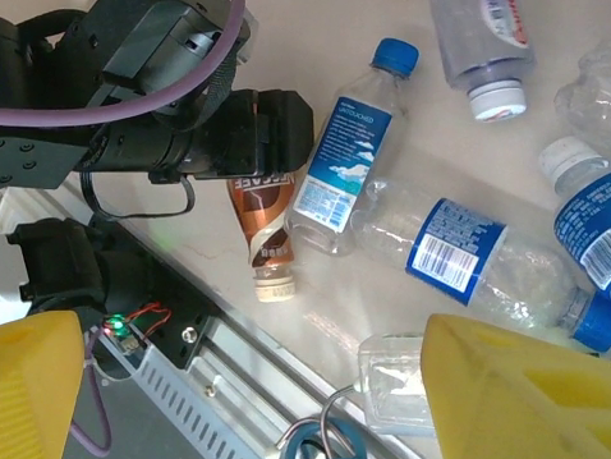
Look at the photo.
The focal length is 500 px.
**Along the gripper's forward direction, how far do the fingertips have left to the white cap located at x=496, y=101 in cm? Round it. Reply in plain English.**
Along where the gripper points, the separation between its tips and the white cap located at x=496, y=101 is 23 centimetres.

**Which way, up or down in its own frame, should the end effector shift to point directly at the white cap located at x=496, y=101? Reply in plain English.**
To aim directly at the white cap located at x=496, y=101, the end effector must shift, in its own frame, down.

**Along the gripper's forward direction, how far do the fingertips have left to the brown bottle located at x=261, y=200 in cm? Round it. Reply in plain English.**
Ignoring sideways offset, the brown bottle located at x=261, y=200 is ahead of the fingertips along the tool axis by 27 centimetres.

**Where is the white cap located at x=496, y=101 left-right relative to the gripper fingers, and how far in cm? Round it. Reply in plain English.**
The off-center distance of the white cap located at x=496, y=101 from the gripper centerline is 16 centimetres to the right.

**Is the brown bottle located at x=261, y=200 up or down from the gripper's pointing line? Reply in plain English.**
In the gripper's own frame, the vertical direction toward the brown bottle located at x=261, y=200 is down.

